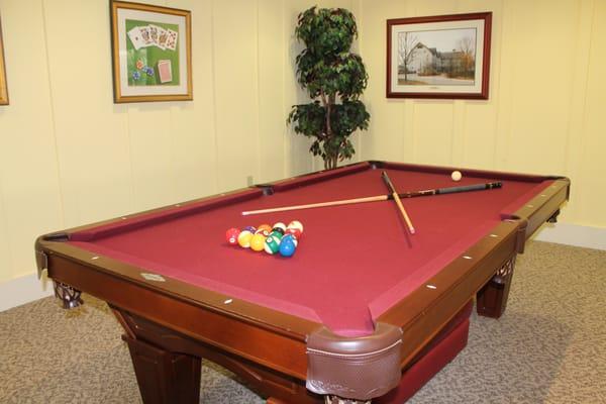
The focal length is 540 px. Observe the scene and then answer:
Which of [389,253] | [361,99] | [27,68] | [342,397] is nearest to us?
[342,397]

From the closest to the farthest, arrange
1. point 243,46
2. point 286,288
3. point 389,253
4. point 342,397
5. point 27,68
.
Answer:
point 342,397 < point 286,288 < point 389,253 < point 27,68 < point 243,46

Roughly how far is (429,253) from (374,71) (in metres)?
3.67

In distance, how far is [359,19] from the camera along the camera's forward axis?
5.17 m

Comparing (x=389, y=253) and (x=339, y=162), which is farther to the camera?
(x=339, y=162)

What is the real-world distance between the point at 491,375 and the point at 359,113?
9.59 feet

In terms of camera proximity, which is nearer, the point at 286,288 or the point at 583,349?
the point at 286,288

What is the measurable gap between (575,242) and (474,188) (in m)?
2.08

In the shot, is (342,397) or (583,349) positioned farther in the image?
(583,349)

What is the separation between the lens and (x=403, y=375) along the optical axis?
189 centimetres

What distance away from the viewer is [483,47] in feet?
14.8

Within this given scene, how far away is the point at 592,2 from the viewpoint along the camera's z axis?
157 inches

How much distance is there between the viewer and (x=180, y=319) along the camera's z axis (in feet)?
4.68

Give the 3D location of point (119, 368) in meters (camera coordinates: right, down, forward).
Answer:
(-0.85, 0.77, 2.49)

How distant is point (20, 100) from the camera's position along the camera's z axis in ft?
10.2

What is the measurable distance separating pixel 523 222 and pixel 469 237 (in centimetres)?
32

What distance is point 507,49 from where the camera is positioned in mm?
4430

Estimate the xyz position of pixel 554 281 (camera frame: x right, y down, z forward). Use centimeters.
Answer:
(166, 52, 354)

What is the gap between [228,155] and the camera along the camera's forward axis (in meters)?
4.46

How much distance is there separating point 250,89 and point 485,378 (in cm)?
308

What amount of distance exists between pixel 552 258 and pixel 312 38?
2.65 metres

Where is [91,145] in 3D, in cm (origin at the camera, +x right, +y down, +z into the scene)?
(-138, -36, 349)

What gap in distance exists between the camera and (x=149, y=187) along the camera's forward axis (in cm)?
389
